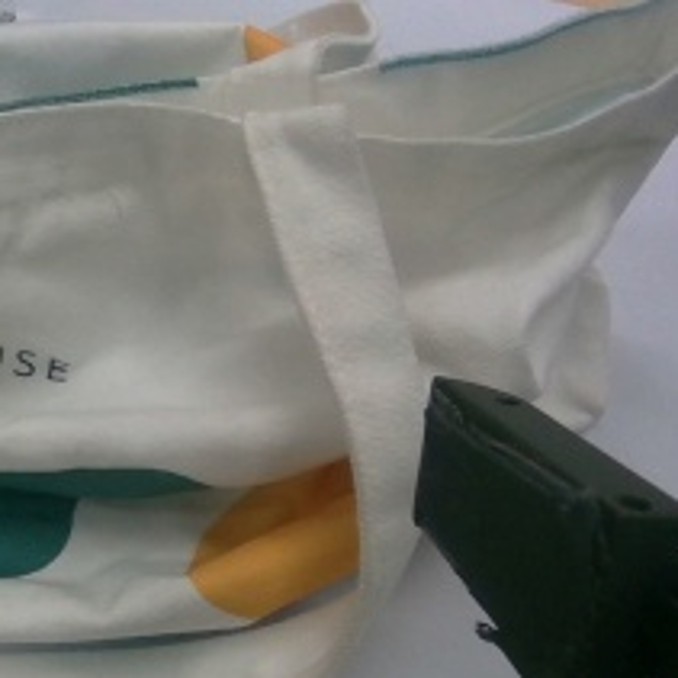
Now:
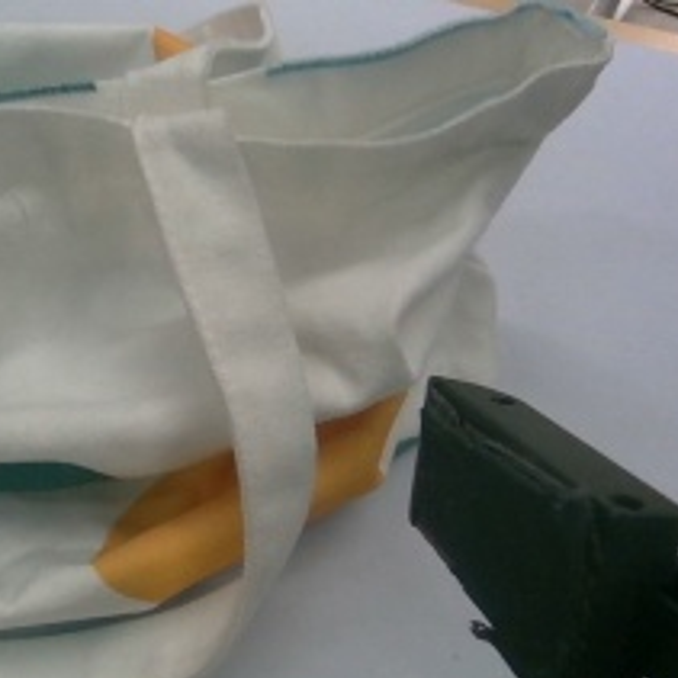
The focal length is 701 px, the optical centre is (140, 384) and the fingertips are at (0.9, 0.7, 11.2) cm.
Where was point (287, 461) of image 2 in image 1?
[406, 474]
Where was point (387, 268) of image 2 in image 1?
[509, 273]
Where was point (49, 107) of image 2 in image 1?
[153, 103]
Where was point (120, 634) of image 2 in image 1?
[215, 650]
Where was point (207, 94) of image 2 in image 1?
[315, 91]
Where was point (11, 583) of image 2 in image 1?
[102, 592]
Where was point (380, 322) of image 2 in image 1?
[505, 330]
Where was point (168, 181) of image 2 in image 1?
[281, 179]
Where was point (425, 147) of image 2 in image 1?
[553, 145]
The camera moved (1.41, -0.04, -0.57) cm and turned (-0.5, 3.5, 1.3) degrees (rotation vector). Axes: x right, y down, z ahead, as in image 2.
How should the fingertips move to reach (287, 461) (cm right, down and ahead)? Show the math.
In image 1: (406, 474)
Lens distortion: small
Without the rotation = (406, 474) rotated by (0.5, -3.5, -1.3) degrees = (360, 461)
Parallax in x = 360 − 287 = 73 px
Pixels from centre = 360 − 140 = 220 px
Depth = (focal length × move right − pixels from centre × move ahead) ÷ parallax = (701 × 1.41 − 220 × (-0.57)) ÷ 73 = (988.41 − (-125.4)) ÷ 73 = 1113.81 ÷ 73 = 15.3 cm
Right of the camera = (x − centre x) × depth ÷ focal length = (287 − 140) × 15.3 ÷ 701 = 3.2 cm
Down from the camera = (y − centre y) × depth ÷ focal length = (461 − 384) × 15.3 ÷ 701 = 1.7 cm
Offset = (right, down, depth) − fingertips = (3.2, 1.7, 15.3) − (0.9, 0.7, 11.2) = (2.3, 1.0, 4.1) cm
Is that point where the fingertips would close? no
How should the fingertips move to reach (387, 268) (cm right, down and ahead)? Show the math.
In image 1: (509, 273)
Lens distortion: small
Without the rotation = (509, 273) rotated by (0.5, -3.5, -1.3) degrees = (454, 262)
Parallax in x = 454 − 387 = 67 px
Pixels from centre = 454 − 140 = 314 px
Depth = (focal length × move right − pixels from centre × move ahead) ÷ parallax = (701 × 1.41 − 314 × (-0.57)) ÷ 67 = (988.41 − (-178.98)) ÷ 67 = 1167.39 ÷ 67 = 17.4 cm
Right of the camera = (x − centre x) × depth ÷ focal length = (387 − 140) × 17.4 ÷ 701 = 6.1 cm
Down from the camera = (y − centre y) × depth ÷ focal length = (268 − 384) × 17.4 ÷ 701 = -2.9 cm
Offset = (right, down, depth) − fingertips = (6.1, -2.9, 17.4) − (0.9, 0.7, 11.2) = (5.2, -3.6, 6.2) cm
Is that point where the fingertips would close? no
